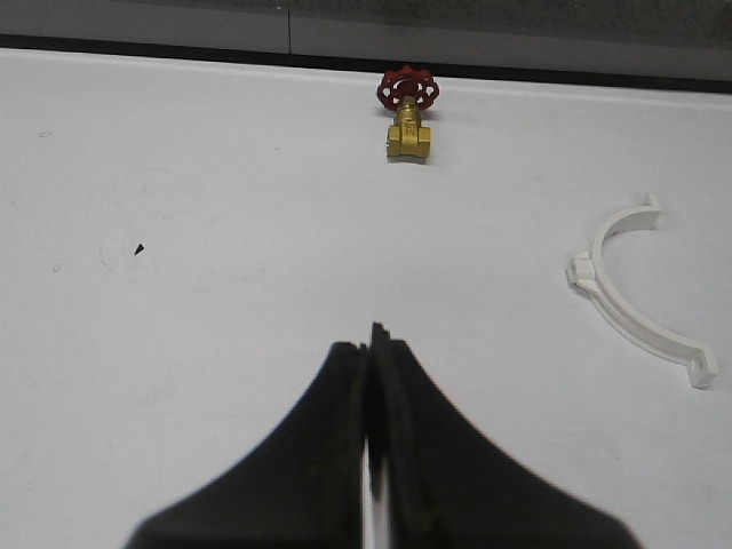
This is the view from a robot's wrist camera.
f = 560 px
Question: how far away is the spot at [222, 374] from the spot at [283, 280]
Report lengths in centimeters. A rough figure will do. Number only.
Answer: 8

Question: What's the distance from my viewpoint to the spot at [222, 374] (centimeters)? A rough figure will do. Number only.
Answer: 33

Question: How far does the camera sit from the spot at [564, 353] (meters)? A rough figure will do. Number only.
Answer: 0.36

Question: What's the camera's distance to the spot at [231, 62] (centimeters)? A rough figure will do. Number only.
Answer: 54

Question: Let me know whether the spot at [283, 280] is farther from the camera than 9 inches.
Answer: Yes.

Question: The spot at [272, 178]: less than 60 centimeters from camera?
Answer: Yes.

